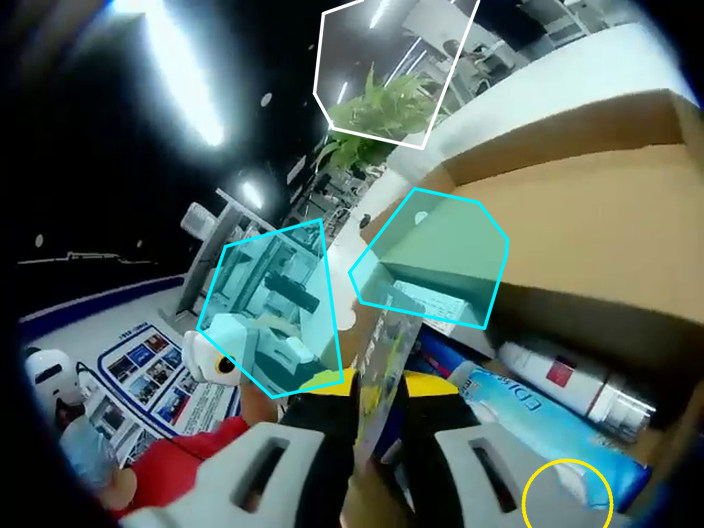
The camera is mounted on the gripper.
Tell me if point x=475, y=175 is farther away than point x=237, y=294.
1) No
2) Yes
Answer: 1)
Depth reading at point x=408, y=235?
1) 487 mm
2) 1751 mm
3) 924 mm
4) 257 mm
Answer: 4)
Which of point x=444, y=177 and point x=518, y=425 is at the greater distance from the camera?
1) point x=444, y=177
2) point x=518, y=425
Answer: 1)
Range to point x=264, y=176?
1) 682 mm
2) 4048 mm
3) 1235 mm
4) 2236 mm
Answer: 2)
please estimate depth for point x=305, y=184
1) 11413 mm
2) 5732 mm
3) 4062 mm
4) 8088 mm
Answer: 2)
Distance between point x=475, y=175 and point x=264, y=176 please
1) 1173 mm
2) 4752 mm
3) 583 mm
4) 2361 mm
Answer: 2)
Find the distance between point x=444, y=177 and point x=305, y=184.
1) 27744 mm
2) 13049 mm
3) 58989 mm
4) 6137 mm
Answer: 4)
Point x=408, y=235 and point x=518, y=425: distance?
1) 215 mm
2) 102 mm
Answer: 1)
